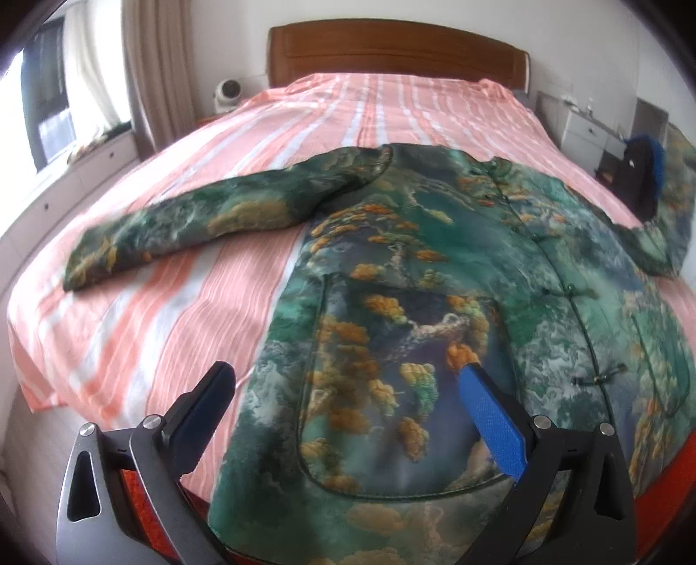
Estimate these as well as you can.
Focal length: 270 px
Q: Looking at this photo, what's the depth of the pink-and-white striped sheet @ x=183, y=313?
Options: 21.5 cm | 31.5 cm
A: 21.5 cm
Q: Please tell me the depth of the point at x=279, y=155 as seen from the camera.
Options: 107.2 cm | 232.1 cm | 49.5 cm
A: 49.5 cm
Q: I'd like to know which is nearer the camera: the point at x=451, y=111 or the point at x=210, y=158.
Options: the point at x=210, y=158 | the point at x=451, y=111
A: the point at x=210, y=158
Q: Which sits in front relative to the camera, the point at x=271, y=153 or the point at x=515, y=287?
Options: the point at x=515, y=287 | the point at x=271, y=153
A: the point at x=515, y=287
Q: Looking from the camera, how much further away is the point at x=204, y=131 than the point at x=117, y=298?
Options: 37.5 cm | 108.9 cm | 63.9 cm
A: 63.9 cm
